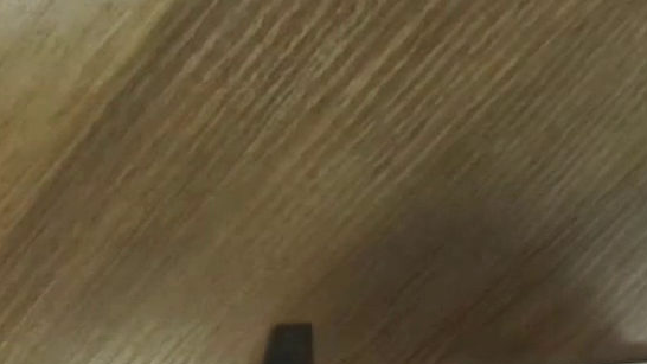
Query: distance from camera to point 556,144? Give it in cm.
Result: Around 22.8 centimeters.
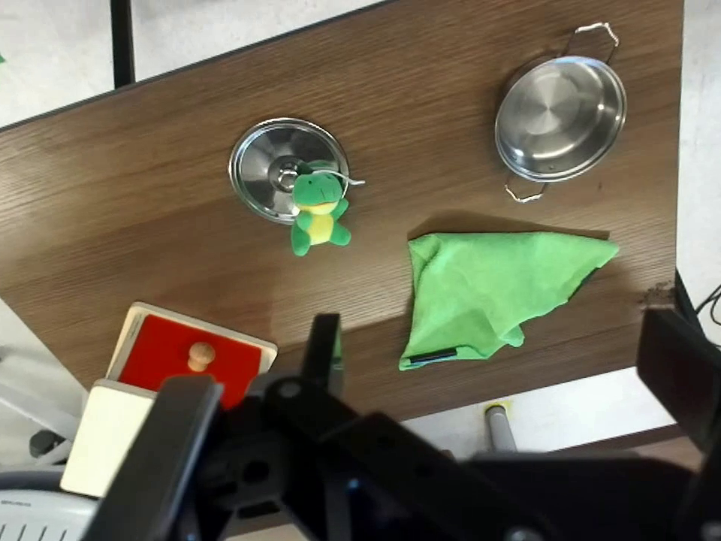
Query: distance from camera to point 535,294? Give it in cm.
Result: Around 51.1 centimeters.
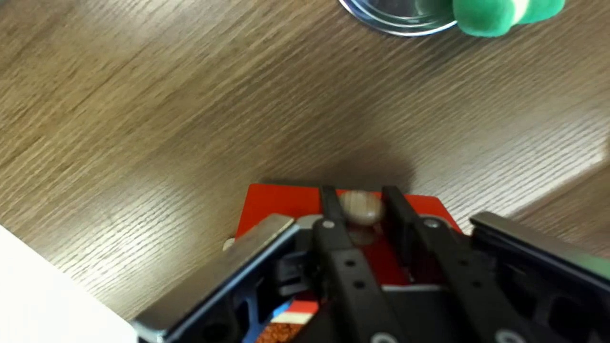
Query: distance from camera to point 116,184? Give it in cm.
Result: Around 21.6 centimeters.
